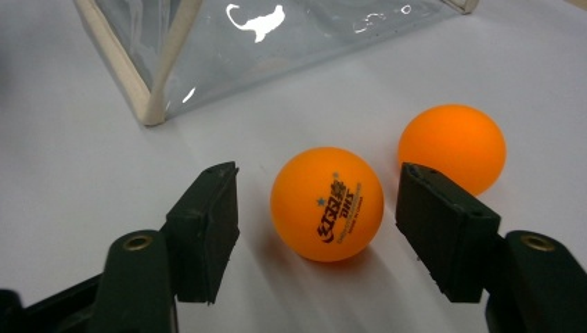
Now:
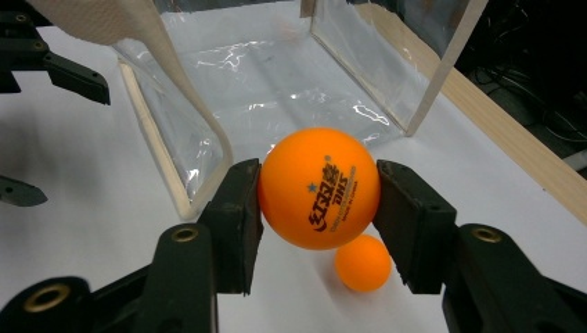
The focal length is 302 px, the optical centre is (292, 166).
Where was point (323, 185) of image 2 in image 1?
moved
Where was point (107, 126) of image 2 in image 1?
[31, 22]
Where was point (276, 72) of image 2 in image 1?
out of view
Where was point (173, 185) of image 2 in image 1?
[128, 81]
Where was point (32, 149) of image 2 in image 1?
out of view
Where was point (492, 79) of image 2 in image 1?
hidden
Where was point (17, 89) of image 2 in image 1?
moved
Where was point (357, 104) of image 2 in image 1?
out of view
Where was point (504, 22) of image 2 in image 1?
out of view
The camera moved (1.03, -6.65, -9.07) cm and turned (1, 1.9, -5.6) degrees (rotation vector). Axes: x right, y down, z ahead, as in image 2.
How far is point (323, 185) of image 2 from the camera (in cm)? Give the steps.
Match in image 1: it moved, so can't triangulate
Depth by eye ≈ 6.7 cm
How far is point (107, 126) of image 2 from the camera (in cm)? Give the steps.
Match in image 1: (31, 22)
Lens distortion: small
Without the rotation = (31, 22) rotated by (-1, -1.9, 5.6) degrees = (31, -1)
Parallax in y = -1 − 126 = -127 px
Pixels from centre = -1 − 166 = -167 px
Depth = (focal length × move down − pixels from centre × move ahead) / parallax = (302 × (-6.65) − (-167) × (-9.07)) / (-127) = (-2008.3 − 1514.69) / (-127) = -3522.99 / (-127) = 27.7 cm
